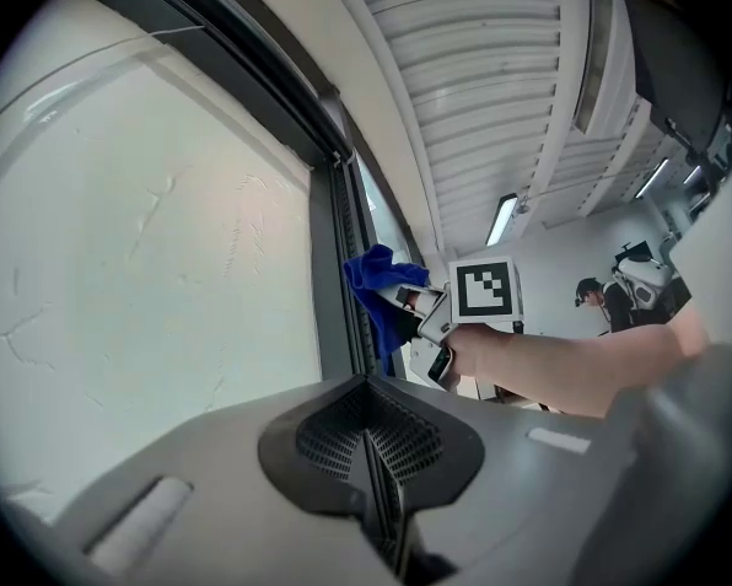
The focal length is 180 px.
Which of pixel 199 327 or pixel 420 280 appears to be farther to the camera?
pixel 420 280

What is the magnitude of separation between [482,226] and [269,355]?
3.29 m

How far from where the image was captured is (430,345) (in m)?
0.21

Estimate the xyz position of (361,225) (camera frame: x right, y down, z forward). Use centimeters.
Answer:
(-0.8, -13.2, 34.7)

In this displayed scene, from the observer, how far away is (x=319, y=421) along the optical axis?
0.223 ft

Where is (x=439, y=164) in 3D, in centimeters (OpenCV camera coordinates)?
(72.2, -125.6, 152.5)

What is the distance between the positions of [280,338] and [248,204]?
0.19 metres

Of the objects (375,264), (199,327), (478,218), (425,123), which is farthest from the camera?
(478,218)

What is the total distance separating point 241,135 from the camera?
8.18 inches

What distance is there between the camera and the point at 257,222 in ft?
0.73

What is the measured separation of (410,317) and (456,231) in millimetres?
2954

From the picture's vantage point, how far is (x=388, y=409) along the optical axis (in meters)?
0.08

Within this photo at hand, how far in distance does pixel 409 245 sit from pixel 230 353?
2338mm

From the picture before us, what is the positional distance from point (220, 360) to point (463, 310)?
236 millimetres

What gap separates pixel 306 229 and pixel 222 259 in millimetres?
188

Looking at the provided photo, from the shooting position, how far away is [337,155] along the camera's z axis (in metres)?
0.35

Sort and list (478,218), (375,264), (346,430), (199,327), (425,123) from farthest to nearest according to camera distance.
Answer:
(478,218)
(425,123)
(375,264)
(199,327)
(346,430)

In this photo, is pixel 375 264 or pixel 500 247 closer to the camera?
pixel 375 264

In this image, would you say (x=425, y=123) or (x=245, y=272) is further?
(x=425, y=123)

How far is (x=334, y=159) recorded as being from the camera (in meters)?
0.35

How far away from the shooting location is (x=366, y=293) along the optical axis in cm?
25.5

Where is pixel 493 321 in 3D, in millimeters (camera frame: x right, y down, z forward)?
(120, 27, 155)

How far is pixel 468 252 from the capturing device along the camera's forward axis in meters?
3.36
